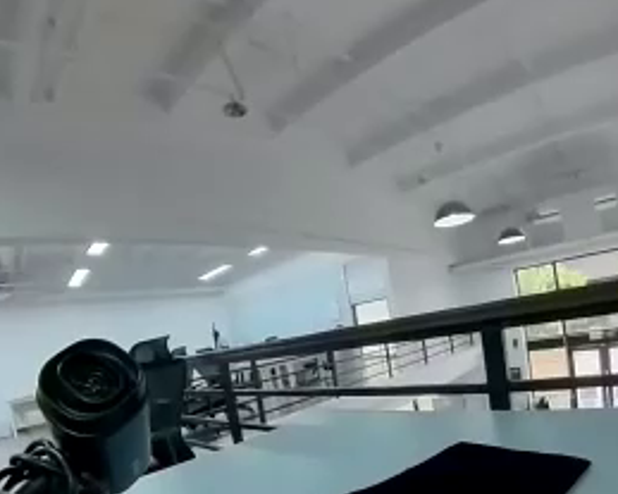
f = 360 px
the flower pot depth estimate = no flower pot visible
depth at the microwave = microwave not found
